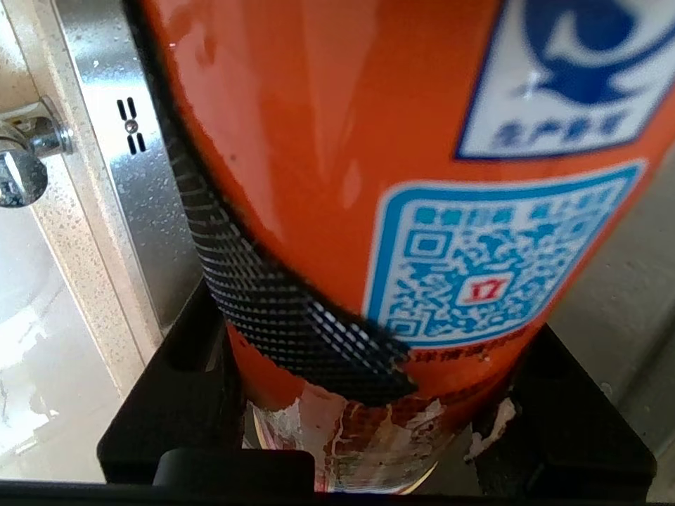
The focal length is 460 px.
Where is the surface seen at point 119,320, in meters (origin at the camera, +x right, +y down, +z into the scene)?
(-0.285, 0.088, 0.578)

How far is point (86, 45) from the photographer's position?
33.3 cm

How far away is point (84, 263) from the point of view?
51.0 centimetres

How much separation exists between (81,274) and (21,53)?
0.243 metres

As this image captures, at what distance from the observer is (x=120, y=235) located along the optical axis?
1.405 feet

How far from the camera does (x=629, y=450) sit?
0.080 meters

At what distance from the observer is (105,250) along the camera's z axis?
1.586 feet

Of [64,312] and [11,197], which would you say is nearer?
[11,197]

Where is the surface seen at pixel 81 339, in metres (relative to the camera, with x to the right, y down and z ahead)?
(-0.328, 0.112, 0.561)

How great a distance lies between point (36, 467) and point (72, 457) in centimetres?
4.6

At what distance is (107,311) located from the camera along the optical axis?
0.561m

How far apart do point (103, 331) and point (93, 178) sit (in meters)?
0.264

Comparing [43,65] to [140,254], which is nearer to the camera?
[43,65]

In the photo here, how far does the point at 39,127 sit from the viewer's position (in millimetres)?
364

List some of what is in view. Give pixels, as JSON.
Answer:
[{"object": "orange detergent bottle", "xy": [349, 176]}]

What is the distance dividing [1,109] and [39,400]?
1.223ft

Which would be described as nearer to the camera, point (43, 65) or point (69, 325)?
point (43, 65)

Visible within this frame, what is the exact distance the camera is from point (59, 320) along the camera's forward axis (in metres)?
0.527
